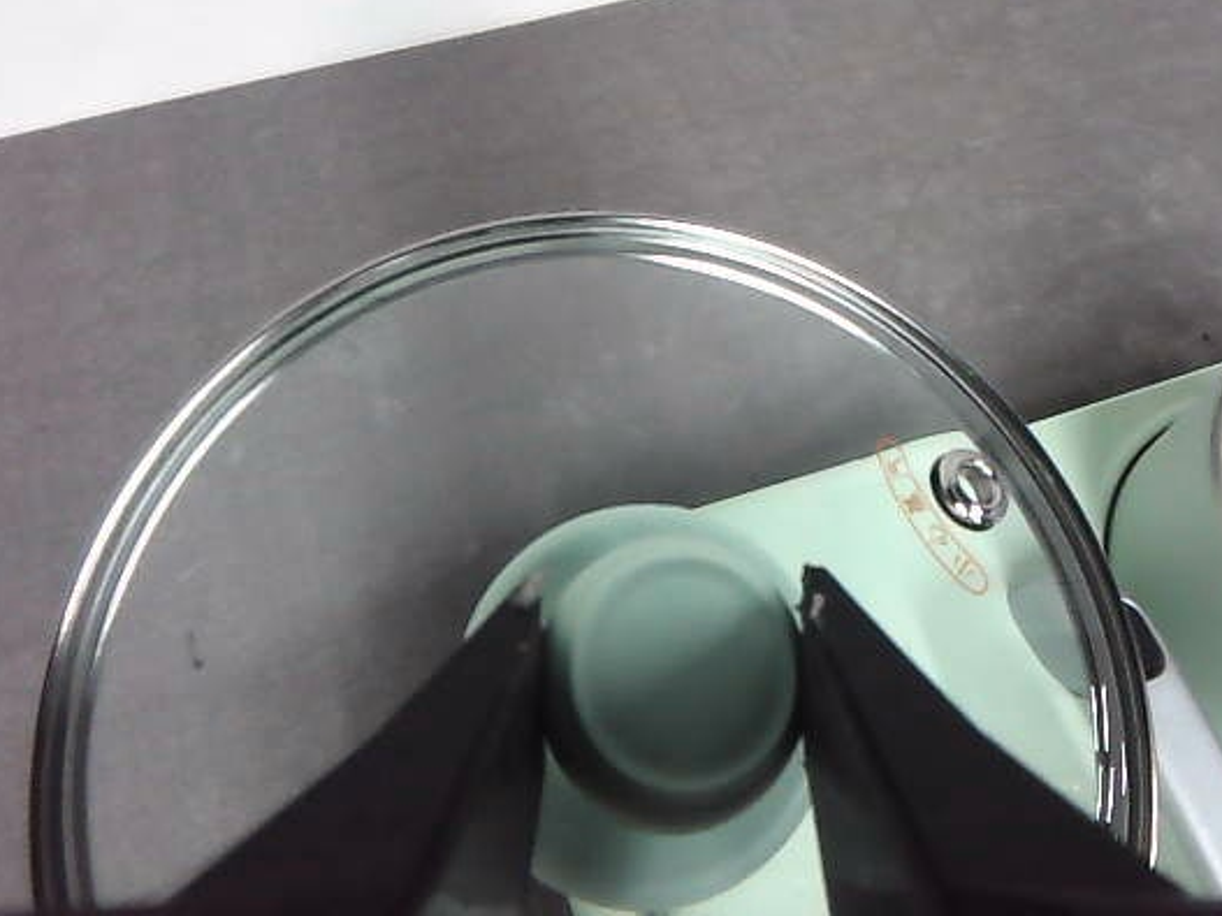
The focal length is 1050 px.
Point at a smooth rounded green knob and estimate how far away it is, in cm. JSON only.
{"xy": [671, 673], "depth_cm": 10.5}
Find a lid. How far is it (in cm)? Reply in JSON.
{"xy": [543, 388], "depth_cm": 40.8}
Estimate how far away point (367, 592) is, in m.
0.40
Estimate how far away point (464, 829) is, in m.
0.09
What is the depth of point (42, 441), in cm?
44.8
